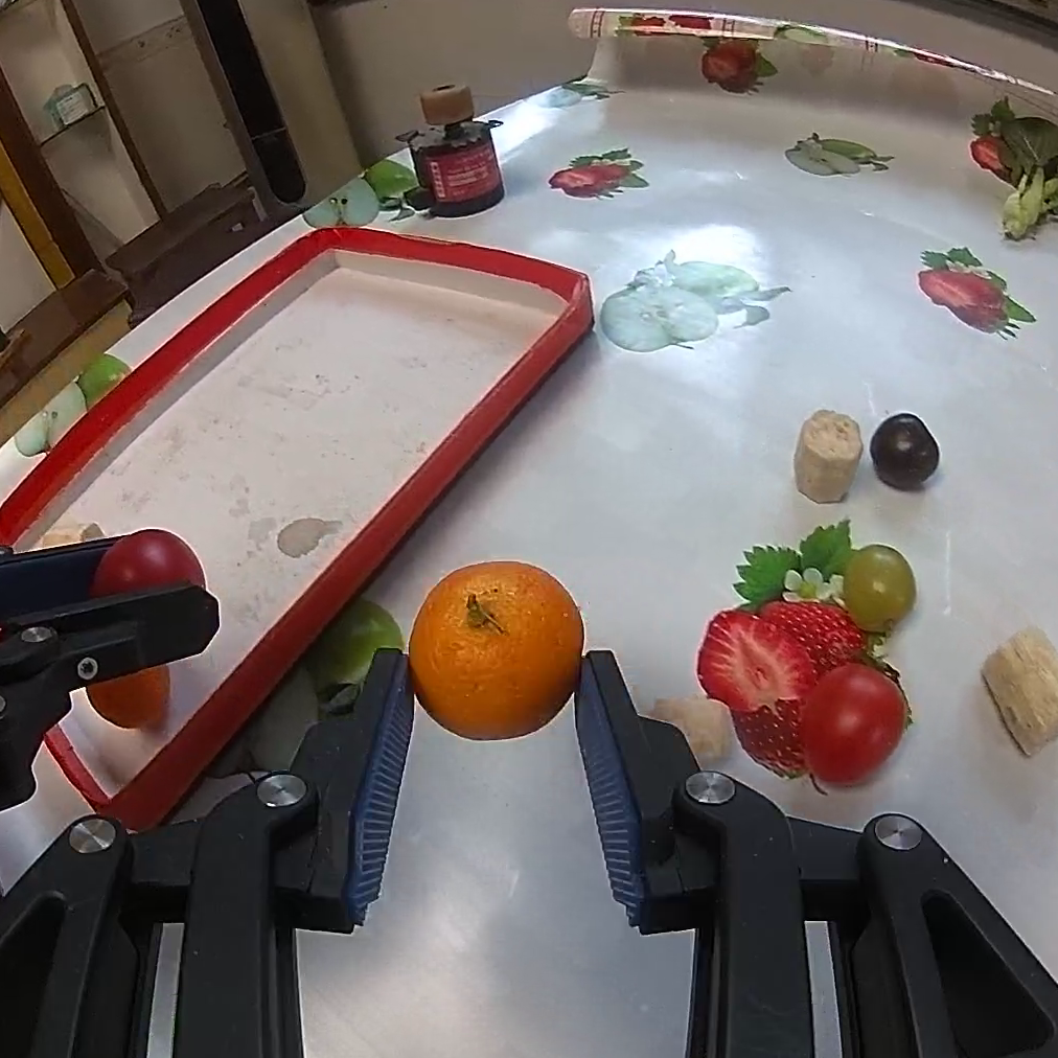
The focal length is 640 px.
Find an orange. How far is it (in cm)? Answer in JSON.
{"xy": [499, 629], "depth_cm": 11.1}
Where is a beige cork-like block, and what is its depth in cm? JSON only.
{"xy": [1027, 690], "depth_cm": 13.7}
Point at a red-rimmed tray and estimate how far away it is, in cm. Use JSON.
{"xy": [342, 384], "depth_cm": 31.3}
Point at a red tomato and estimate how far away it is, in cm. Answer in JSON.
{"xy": [852, 709], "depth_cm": 14.9}
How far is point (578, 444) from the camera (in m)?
0.26
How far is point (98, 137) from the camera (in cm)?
150.4
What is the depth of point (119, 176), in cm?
164.5
